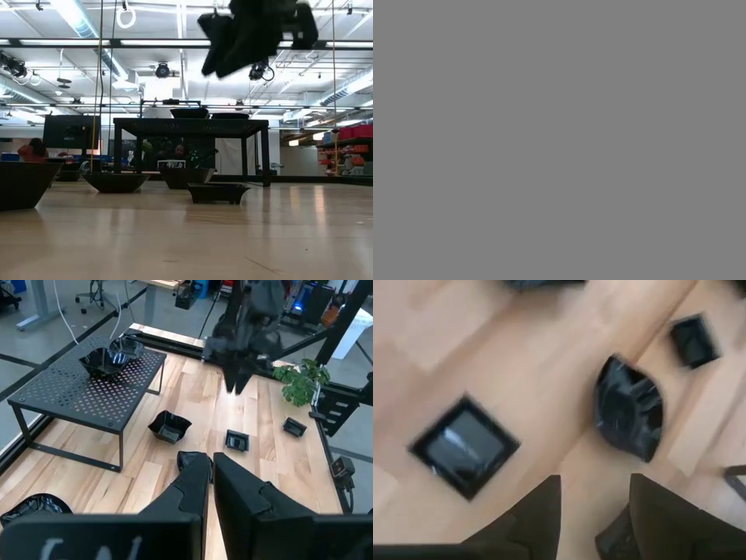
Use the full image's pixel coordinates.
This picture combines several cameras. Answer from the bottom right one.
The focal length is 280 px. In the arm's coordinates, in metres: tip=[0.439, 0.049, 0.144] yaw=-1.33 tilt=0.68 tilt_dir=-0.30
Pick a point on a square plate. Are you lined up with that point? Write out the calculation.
Square plate: at (464, 446)
Spot straight below the gripper: (516, 491)
Error right in the picture ≈ -0.047 m
Error up in the picture ≈ 0.036 m
Picture right, in the arm's axes = (cos(yaw), sin(yaw)) = (cos(-1.33), sin(-1.33)) = (0.238, -0.971)
Picture up, in the arm's axes = (-sin(yaw), cos(yaw)) = (0.971, 0.238)
Move = error right · picture right + error up · picture up = -0.047 · (0.238, -0.971) + 0.036 · (0.971, 0.238) = (0.024, 0.054) m
New position = tip + move = (0.439, 0.049) + (0.024, 0.054) = (0.463, 0.103) m
Length of the move = √(0.024² + 0.054²) = 0.059 m
Lined up (within 0.02 m)? 0.059 ≥ 0.02, so no
